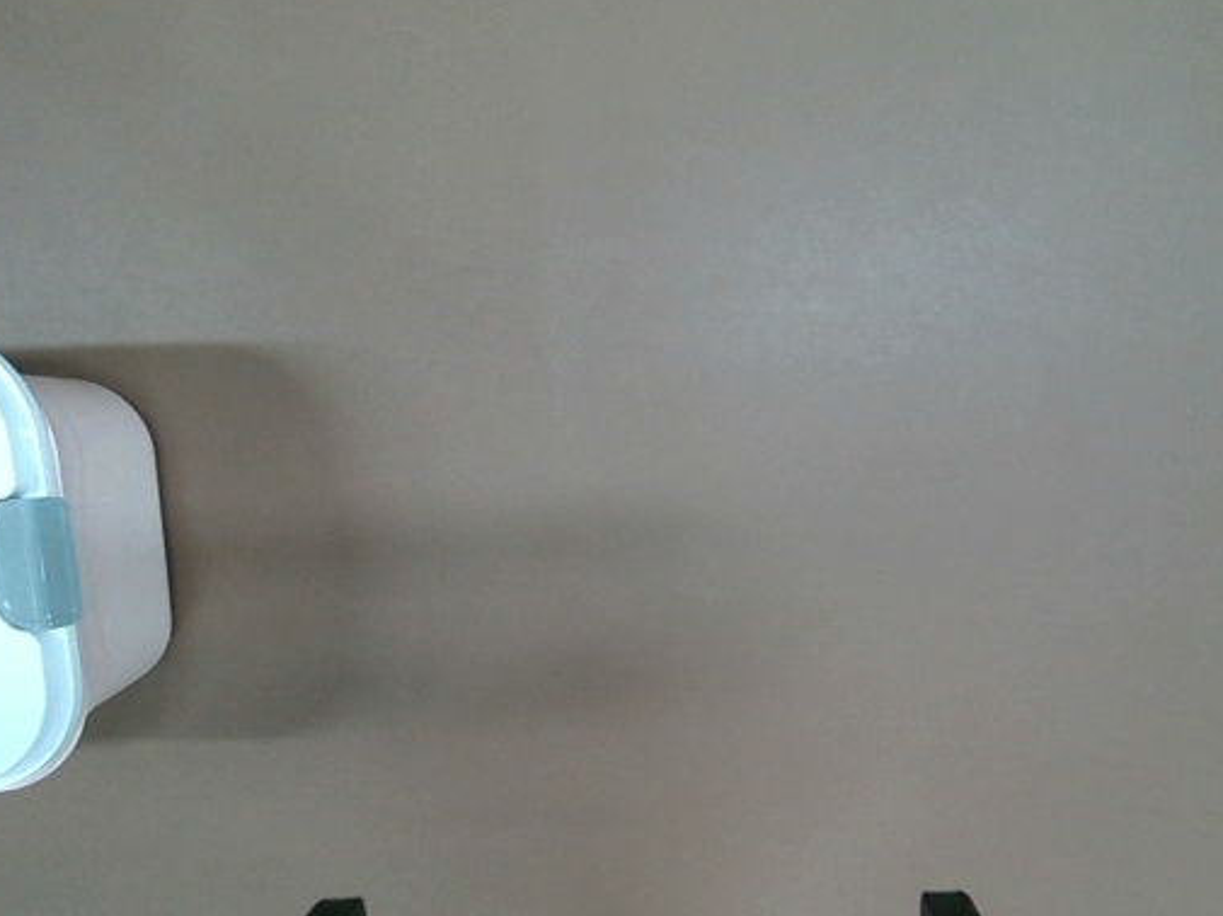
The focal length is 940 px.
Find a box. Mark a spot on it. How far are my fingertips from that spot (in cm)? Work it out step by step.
Where the fingertips would meet: at (646, 912), depth ≈ 16.4 cm
Box: at (124, 527), depth ≈ 54.0 cm
Ahead = object depth - fingertip depth = 54.0 - 16.4 = 37.6 cm
Right of the fingertips ≈ -32.8 cm
Down from the fingertips ≈ -8.5 cm
Straight-line distance = sqrt(ahead^2 + right^2 + down^2) = sqrt(37.6^2 + (-32.8)^2 + (-8.5)^2) = 50.6 cm
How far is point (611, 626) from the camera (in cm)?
61.3
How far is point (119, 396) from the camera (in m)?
0.577
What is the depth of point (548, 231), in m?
0.566
